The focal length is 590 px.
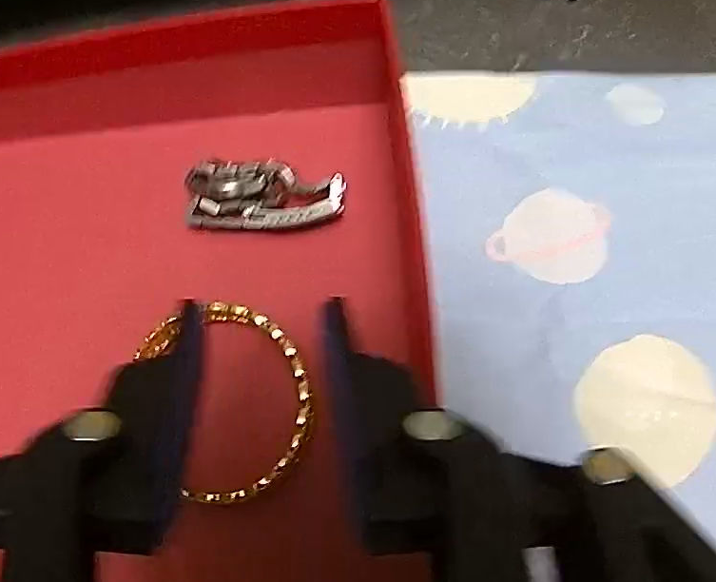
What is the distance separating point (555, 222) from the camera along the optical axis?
18.0cm

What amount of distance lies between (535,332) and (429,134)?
0.262ft

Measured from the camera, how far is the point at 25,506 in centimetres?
6.3

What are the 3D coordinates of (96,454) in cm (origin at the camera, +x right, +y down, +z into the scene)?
(-3.6, 2.5, 7.6)

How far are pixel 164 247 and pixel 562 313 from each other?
128 millimetres

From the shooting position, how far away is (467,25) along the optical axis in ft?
2.529

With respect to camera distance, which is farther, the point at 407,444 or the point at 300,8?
the point at 300,8

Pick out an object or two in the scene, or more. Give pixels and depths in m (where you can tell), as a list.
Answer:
- red tray [405,154]: 0.142 m
- gold chain bracelet [300,391]

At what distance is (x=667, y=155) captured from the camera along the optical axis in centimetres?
18.6

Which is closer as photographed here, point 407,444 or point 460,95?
point 407,444

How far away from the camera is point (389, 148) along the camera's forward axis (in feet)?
0.649

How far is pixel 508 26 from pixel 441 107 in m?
0.666

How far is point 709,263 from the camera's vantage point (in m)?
0.168

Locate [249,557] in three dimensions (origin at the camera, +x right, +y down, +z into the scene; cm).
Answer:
(-2.5, 7.2, 14.3)

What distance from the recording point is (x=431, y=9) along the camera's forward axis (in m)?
0.792

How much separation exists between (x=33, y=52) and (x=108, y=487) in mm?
171

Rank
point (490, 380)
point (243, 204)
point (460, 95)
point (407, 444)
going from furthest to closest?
point (460, 95) > point (243, 204) > point (490, 380) > point (407, 444)

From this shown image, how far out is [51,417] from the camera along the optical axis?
0.162 meters
